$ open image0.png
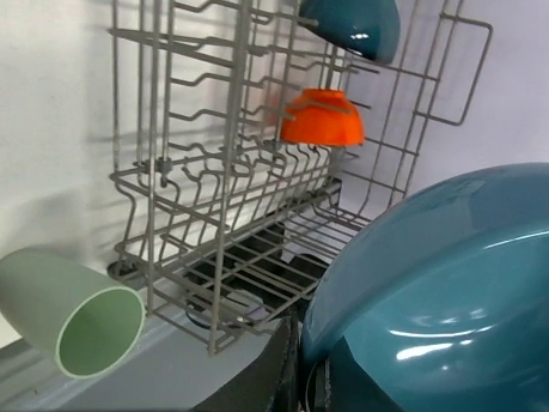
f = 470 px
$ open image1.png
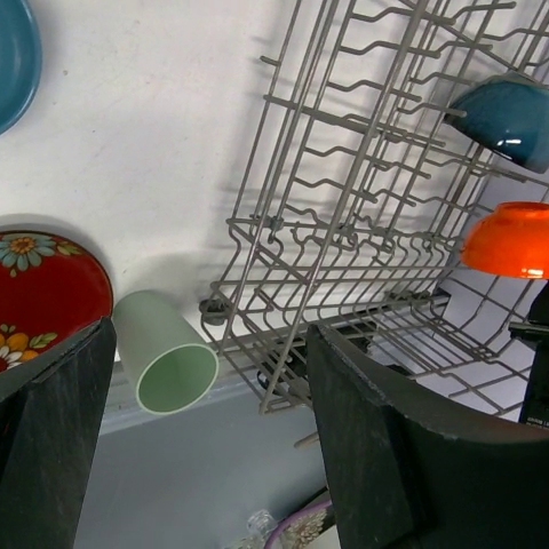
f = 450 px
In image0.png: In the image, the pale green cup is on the left.
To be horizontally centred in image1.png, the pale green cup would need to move right.
